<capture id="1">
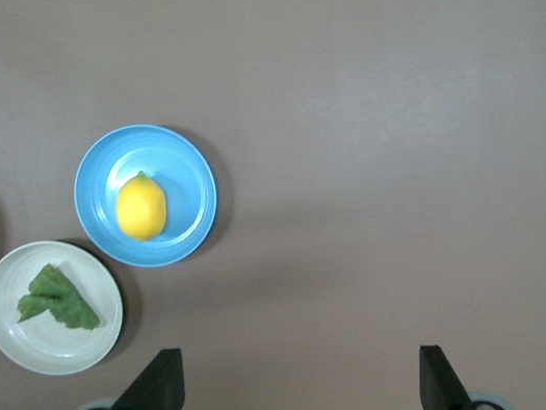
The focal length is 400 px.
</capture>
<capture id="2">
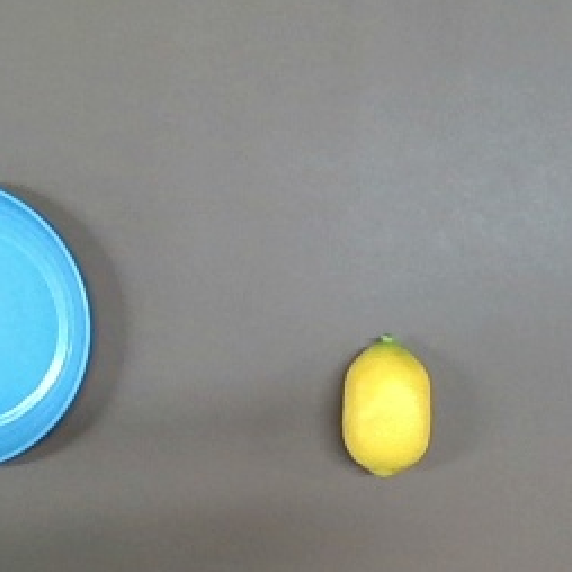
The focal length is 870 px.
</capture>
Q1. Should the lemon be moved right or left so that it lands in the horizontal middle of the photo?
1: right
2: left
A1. 2

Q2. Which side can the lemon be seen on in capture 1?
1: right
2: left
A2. 2

